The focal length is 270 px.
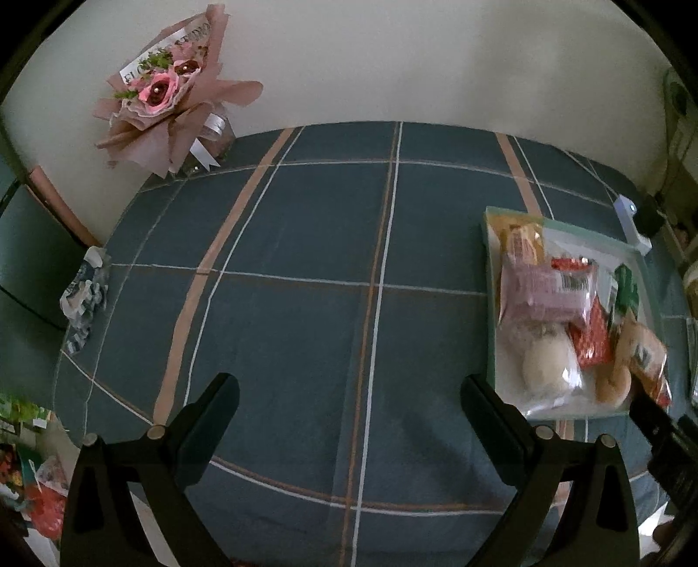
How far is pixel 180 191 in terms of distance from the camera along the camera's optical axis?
448 millimetres

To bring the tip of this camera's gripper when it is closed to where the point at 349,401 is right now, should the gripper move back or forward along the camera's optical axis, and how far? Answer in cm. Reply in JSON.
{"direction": "forward", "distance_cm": 9.9}

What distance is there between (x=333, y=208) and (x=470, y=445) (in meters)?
0.318

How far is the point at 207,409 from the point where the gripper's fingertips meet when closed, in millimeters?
72

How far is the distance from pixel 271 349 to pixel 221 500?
17.4 cm

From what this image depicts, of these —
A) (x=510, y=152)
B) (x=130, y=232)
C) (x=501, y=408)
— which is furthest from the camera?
(x=130, y=232)

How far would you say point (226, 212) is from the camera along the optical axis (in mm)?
378

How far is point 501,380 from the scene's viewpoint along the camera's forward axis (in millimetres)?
211

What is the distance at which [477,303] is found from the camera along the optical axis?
25.4cm

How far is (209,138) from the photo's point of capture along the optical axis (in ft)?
1.203

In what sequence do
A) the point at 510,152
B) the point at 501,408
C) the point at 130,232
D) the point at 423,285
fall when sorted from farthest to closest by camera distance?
the point at 130,232 > the point at 510,152 > the point at 423,285 > the point at 501,408

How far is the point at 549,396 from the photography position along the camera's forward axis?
176mm

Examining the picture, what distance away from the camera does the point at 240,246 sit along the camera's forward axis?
0.336m

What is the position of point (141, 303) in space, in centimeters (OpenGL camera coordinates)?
(-31.7, -0.6, -32.2)

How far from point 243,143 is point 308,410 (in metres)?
0.558

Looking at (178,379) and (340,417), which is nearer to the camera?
(340,417)

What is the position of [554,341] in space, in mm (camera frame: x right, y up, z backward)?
(181, -37, -181)

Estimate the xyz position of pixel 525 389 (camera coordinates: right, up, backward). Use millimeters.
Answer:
(166, -84, -200)

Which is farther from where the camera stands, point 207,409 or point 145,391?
point 145,391

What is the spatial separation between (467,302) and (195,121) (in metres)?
0.463

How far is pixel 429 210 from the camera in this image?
32.0 centimetres

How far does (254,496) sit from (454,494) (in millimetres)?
183

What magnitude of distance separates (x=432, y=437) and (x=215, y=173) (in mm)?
561

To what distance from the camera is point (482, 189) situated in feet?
1.080

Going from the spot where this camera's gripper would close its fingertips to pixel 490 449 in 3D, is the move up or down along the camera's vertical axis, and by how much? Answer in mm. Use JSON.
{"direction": "down", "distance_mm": 19}

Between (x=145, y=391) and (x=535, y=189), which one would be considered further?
(x=535, y=189)

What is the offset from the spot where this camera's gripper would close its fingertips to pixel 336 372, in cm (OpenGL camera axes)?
(-1.0, -3.3, -11.3)
